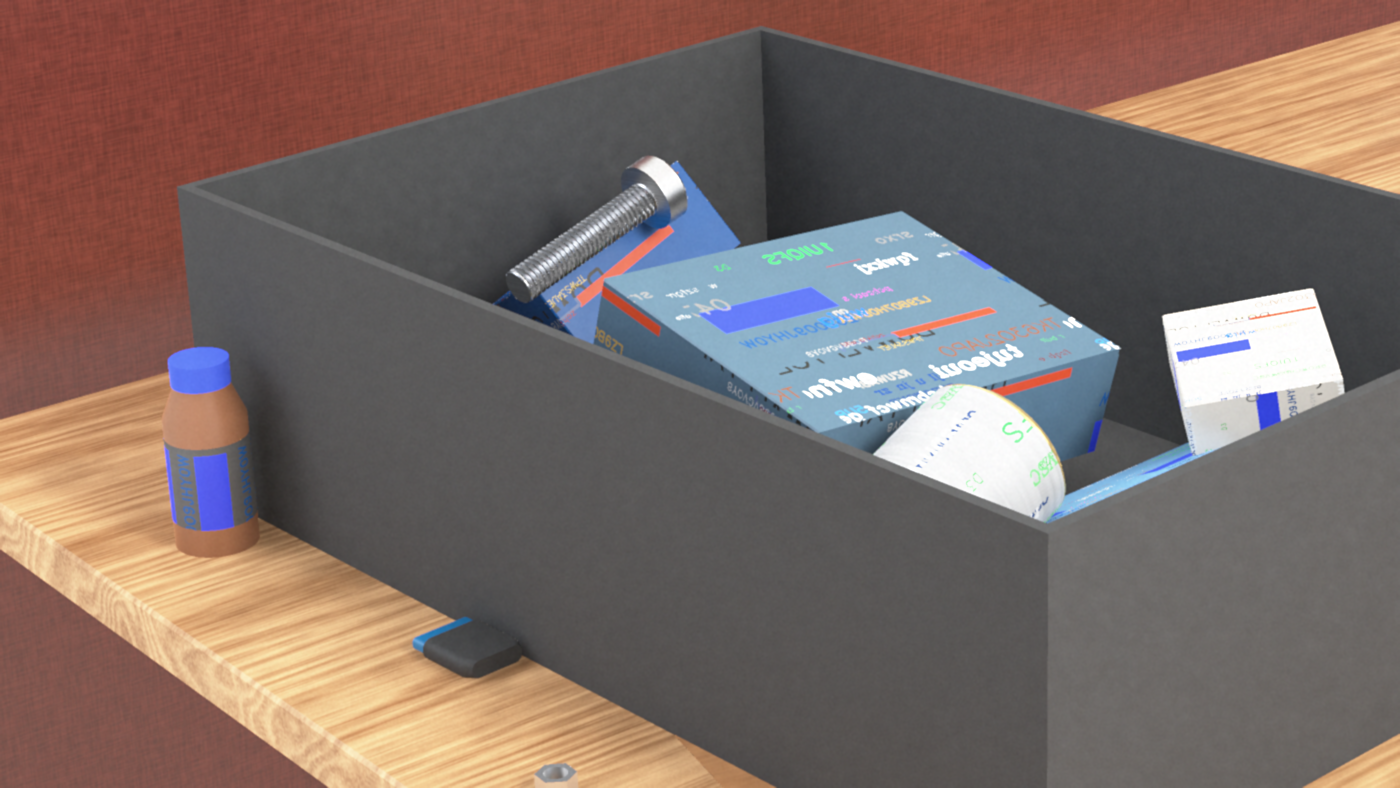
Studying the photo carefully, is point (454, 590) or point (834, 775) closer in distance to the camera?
point (834, 775)

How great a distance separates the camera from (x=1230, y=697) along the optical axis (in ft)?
4.079

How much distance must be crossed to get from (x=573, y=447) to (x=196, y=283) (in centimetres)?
30.7

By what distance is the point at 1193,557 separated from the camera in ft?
3.941

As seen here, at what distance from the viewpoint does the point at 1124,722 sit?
3.937 feet

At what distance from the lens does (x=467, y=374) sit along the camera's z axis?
1406mm

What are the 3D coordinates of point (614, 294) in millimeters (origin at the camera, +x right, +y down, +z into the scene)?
(-39, -46, 1421)

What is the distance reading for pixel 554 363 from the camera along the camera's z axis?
1.350 m

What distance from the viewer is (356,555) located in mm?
1528

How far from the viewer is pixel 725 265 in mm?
1458

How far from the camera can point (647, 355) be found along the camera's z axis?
141.1cm

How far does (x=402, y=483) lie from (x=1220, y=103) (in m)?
0.921

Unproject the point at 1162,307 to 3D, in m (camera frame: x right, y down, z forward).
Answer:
(0.242, -0.045, 1.609)

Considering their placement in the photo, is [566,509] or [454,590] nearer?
[566,509]

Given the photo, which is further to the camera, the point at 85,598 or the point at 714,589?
the point at 85,598

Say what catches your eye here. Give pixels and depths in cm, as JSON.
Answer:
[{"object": "bolt", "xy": [637, 205], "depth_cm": 164.0}]

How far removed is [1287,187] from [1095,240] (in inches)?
5.47

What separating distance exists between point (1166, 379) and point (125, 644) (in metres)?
0.707
